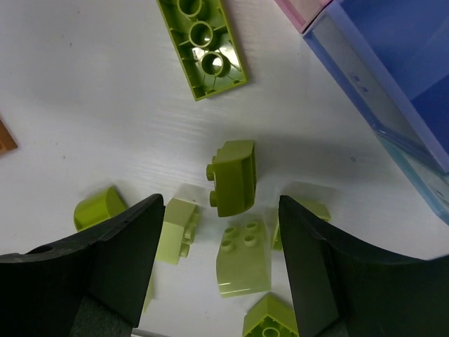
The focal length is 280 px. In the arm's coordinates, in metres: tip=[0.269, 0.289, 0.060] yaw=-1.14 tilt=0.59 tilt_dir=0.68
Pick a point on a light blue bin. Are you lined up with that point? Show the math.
Light blue bin: at (384, 48)
Going straight down, the gripper lands at: (219, 201)
Error right in the image ≈ 0.085 m
Error up in the image ≈ 0.081 m
Image right, in the arm's axes = (cos(yaw), sin(yaw)) = (cos(-1.14), sin(-1.14)) = (0.418, -0.909)
Image up, in the arm's axes = (-sin(yaw), cos(yaw)) = (0.909, 0.418)
Move = error right × image right + error up × image up = 0.085 × (0.418, -0.909) + 0.081 × (0.909, 0.418) = (0.109, -0.043) m
New position = tip + move = (0.269, 0.289) + (0.109, -0.043) = (0.378, 0.246) m
Length of the move = √(0.109² + (-0.043)²) = 0.117 m
Lined up (within 0.02 m)? 0.117 ≥ 0.02, so no
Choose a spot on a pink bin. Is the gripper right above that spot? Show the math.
Pink bin: at (293, 10)
Going straight down, the gripper lands at: (219, 201)
Error right in the image ≈ 0.034 m
Error up in the image ≈ 0.100 m
Image right, in the arm's axes = (cos(yaw), sin(yaw)) = (cos(-1.14), sin(-1.14)) = (0.418, -0.909)
Image up, in the arm's axes = (-sin(yaw), cos(yaw)) = (0.909, 0.418)
Move = error right × image right + error up × image up = 0.034 × (0.418, -0.909) + 0.100 × (0.909, 0.418) = (0.105, 0.011) m
New position = tip + move = (0.269, 0.289) + (0.105, 0.011) = (0.374, 0.300) m
Length of the move = √(0.105² + 0.011²) = 0.106 m
Lined up (within 0.02 m)? 0.106 ≥ 0.02, so no
